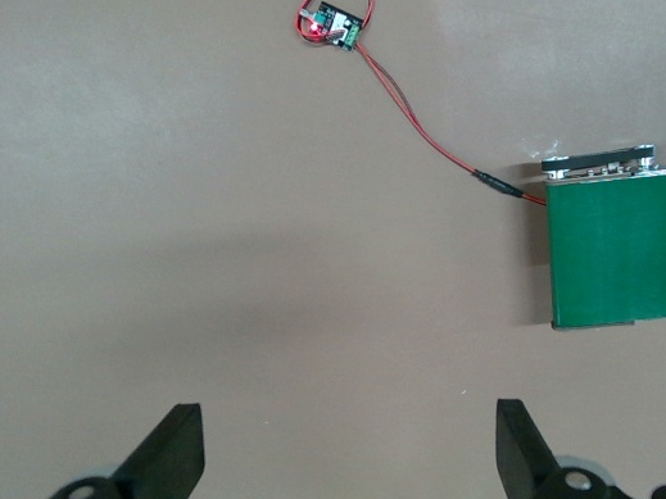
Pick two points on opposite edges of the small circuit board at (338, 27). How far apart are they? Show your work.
Actual size ≈ 5.0 cm
Opposite edges: (314, 16), (357, 36)
Size in the image = √((357 - 314)² + (36 - 16)²) = 47 px
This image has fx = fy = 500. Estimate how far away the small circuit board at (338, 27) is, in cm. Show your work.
Depth = focal length × actual size / size in the image = 500 × 5.0 / 47 = 53.2 cm
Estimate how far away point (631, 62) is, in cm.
53.0
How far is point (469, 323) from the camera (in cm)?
59.1
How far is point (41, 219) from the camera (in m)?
0.586
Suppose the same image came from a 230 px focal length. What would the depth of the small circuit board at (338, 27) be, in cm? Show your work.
Depth = focal length × actual size / size in the image = 230 × 5.0 / 47 = 24.5 cm
